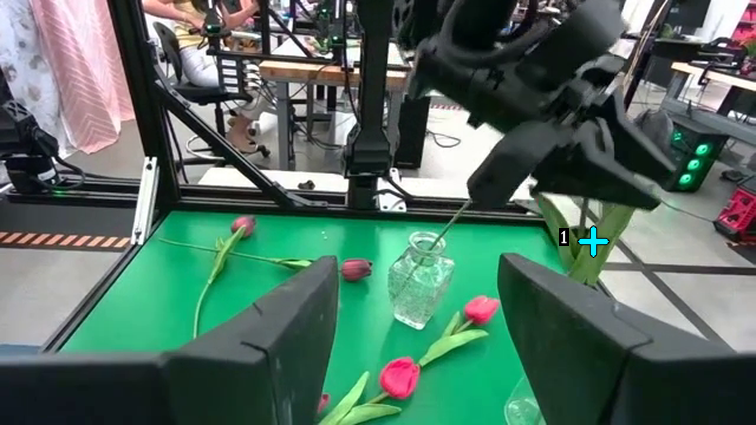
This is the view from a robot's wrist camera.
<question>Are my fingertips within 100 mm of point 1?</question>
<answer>No.</answer>
